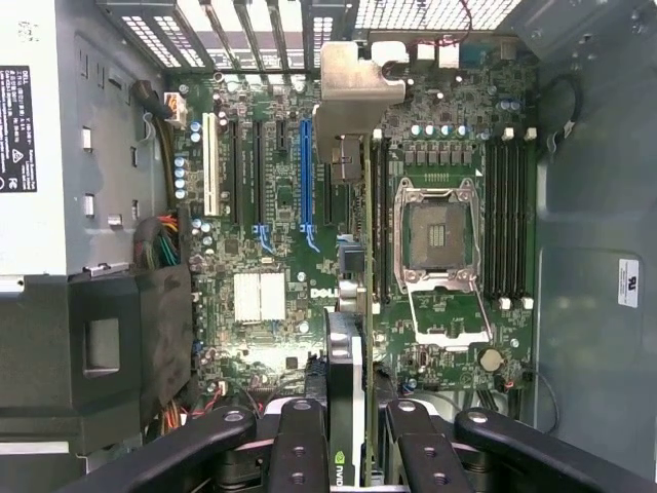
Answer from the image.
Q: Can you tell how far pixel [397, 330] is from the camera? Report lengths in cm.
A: ~36.6 cm.
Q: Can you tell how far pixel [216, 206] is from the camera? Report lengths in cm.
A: ~34.5 cm.
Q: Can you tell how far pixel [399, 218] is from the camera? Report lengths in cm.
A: ~35.9 cm.
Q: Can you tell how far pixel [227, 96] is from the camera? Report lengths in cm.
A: ~35.0 cm.
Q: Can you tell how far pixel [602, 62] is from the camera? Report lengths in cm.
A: ~27.7 cm.
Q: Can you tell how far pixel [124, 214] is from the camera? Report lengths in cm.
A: ~27.9 cm.
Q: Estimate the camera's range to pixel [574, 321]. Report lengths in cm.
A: ~31.1 cm.
